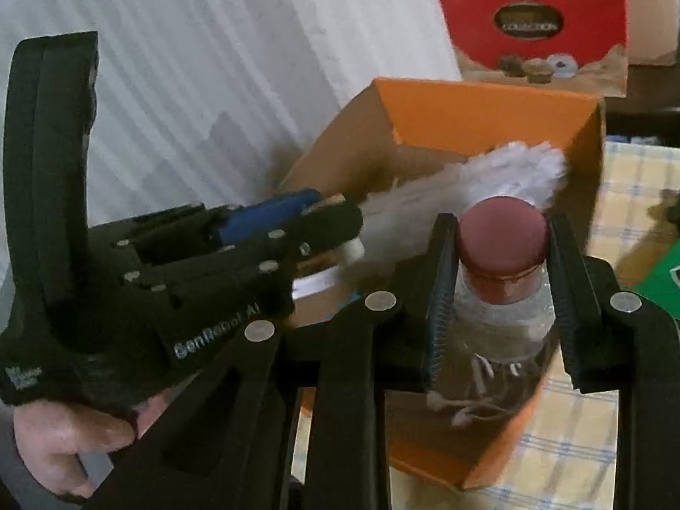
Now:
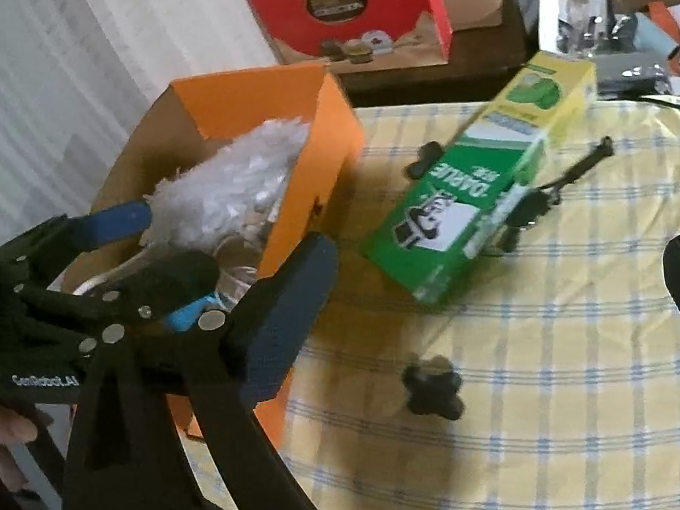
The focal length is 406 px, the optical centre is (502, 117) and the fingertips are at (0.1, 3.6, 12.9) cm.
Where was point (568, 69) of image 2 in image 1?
out of view
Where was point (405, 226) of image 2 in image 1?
out of view
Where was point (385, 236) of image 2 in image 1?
[663, 277]
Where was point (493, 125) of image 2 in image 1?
out of view
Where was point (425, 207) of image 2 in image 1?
out of view
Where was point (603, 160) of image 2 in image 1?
out of view
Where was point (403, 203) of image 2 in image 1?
[676, 247]
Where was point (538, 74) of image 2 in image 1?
out of view
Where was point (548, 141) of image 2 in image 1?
out of view
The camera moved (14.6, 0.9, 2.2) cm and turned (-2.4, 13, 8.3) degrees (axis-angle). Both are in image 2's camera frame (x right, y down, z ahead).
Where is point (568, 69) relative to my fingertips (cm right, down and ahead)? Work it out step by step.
Match in image 1: out of view, so can't triangulate
Depth ≈ 33.8 cm
Right of the camera = (x − centre x) × depth / focal length = (568 − 502) × 33.8 / 406 = 5.5 cm
Down from the camera = (y − centre y) × depth / focal length = (69 − 117) × 33.8 / 406 = -4.0 cm
From the fingertips = (right, down, depth) − fingertips = (5.5, -4.0, 33.8) − (0.1, 3.6, 12.9) = (5.4, -7.6, 20.9) cm
Between the fingers? no
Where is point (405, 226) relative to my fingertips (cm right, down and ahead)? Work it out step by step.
Match in image 1: out of view, so can't triangulate
Depth ≈ 25.7 cm
Right of the camera ≈ -6.4 cm
Down from the camera ≈ 7.2 cm
From the fingertips = (right, down, depth) − fingertips = (-6.4, 7.2, 25.7) − (0.1, 3.6, 12.9) = (-6.5, 3.6, 12.8) cm
Between the fingers? no
